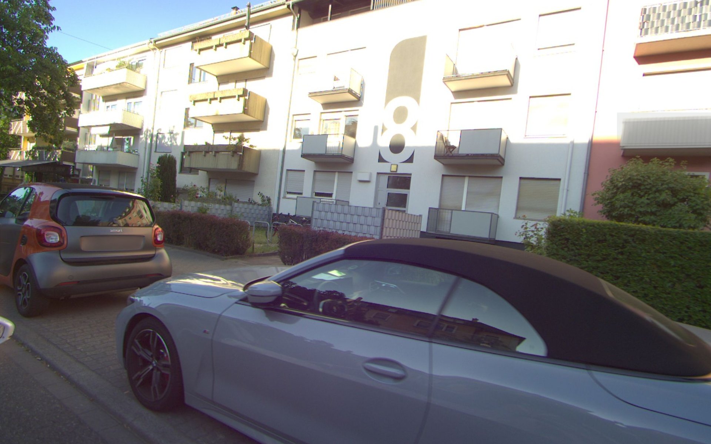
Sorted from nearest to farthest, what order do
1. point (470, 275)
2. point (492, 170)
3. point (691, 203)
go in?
point (470, 275)
point (691, 203)
point (492, 170)

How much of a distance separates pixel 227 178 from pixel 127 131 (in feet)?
39.4

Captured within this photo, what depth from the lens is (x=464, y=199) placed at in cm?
1399

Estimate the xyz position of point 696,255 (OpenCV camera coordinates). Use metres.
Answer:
(4.40, 0.30, 4.75)

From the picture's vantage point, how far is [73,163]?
30613 mm

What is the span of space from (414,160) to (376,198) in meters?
2.34

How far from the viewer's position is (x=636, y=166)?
9125 mm

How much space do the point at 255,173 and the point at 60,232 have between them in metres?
15.7

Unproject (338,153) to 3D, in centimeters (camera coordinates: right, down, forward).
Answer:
(-86, -355, 1720)

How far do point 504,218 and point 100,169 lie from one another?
101 feet

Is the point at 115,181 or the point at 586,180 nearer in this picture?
the point at 586,180

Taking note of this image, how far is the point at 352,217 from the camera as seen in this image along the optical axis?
8.88 m

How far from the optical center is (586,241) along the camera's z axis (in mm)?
5132

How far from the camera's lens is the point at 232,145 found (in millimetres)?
18501

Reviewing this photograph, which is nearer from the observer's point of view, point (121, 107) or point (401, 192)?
point (401, 192)

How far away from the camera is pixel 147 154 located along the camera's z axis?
2566 centimetres

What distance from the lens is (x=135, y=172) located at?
26.4 metres

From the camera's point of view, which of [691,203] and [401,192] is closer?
[691,203]

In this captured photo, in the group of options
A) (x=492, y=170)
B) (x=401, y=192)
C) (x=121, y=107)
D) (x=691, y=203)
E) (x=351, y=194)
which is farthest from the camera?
(x=121, y=107)

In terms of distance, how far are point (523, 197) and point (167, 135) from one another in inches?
891

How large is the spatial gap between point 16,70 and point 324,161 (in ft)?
35.7

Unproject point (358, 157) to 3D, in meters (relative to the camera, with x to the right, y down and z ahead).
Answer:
(0.07, -3.23, 16.51)

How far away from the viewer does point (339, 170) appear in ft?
55.9
